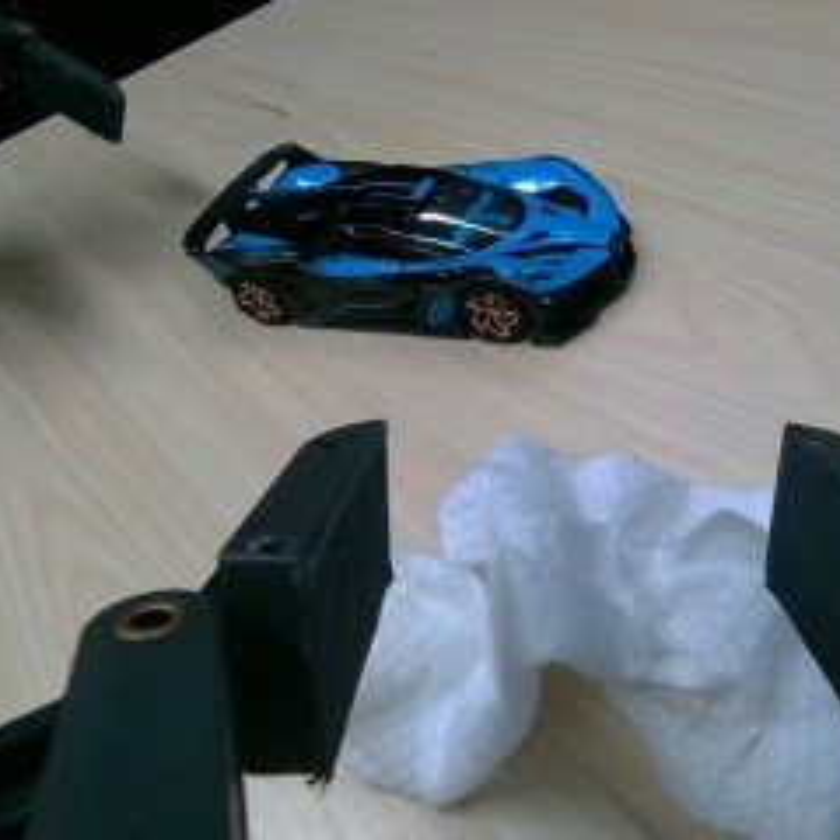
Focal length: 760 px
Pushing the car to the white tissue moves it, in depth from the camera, closer
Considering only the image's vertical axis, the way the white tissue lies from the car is down.
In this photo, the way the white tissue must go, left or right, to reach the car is left.
